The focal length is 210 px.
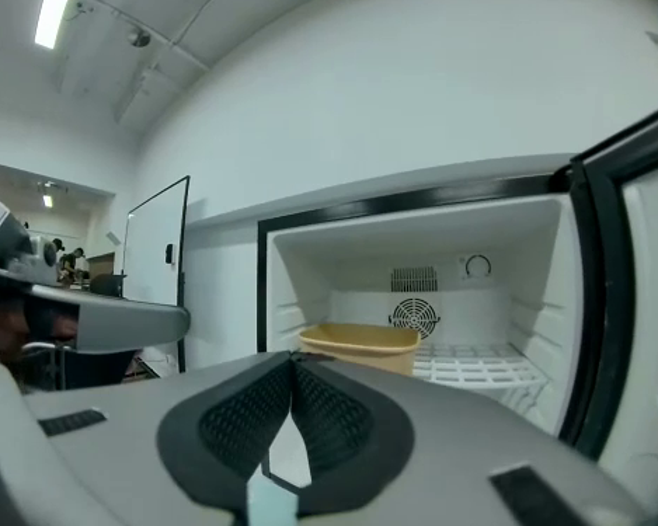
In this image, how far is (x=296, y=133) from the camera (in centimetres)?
85.5

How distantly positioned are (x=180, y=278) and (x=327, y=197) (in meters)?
0.865

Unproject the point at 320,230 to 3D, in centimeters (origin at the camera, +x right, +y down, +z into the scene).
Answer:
(-1.1, -4.2, 27.7)

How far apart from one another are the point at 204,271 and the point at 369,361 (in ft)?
4.456

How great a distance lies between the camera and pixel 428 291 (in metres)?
0.398

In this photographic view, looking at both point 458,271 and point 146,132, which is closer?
point 458,271

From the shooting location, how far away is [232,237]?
46.35 inches

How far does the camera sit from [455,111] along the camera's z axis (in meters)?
0.602

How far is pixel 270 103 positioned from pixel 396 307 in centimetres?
116.9

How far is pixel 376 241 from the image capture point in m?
0.327

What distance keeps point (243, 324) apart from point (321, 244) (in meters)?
0.978

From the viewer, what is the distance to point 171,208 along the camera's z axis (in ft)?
3.376

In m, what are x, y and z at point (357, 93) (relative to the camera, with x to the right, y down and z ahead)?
(0.145, -0.706, 0.744)

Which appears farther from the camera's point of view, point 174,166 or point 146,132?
point 146,132

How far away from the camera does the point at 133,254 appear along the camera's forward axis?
50.73 inches

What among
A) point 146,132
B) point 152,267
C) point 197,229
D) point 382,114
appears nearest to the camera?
point 382,114

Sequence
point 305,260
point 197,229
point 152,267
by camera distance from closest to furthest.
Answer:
point 305,260, point 152,267, point 197,229

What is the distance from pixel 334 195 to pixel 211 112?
123.5 centimetres

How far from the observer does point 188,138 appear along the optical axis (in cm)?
127.8

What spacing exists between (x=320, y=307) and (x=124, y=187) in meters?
3.052

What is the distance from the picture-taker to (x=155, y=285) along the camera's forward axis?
106.5 centimetres

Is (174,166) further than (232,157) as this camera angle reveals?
Yes

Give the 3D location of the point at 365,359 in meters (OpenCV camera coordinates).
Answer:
(0.047, 0.118, 0.252)
